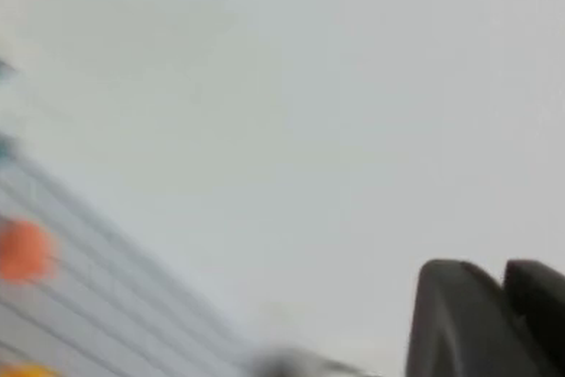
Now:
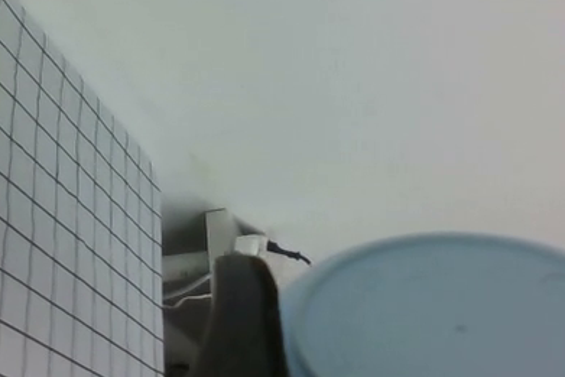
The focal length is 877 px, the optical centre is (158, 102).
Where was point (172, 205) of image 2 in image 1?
[255, 355]
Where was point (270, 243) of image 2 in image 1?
out of view
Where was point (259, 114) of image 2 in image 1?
[312, 249]
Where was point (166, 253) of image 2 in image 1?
out of view
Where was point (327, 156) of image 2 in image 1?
[391, 278]
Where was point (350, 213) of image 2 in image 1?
hidden
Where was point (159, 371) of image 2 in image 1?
out of view
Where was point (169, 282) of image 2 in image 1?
out of view
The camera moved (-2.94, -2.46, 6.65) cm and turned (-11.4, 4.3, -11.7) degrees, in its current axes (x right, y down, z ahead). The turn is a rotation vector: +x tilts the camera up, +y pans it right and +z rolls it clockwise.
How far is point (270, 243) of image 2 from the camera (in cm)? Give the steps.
In image 1: out of view, so can't triangulate
Estimated depth ~ 132.8 cm
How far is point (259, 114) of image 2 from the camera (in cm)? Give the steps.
In image 1: (312, 249)
Lens distortion: small
With the camera's turn undone = (312, 249) rotated by (11.4, -4.3, 11.7) degrees = (229, 94)
Disparity in x = 229 - 259 = -30 px
Pixels from centre = 229 - 158 = 71 px
Depth = (focal length * move right - pixels from centre * move ahead) / disparity = (877 * (-2.94) - 71 * 6.65) / (-30) = (-2578.38 - 472.15) / (-30) = -3050.53 / (-30) = 101.7 cm
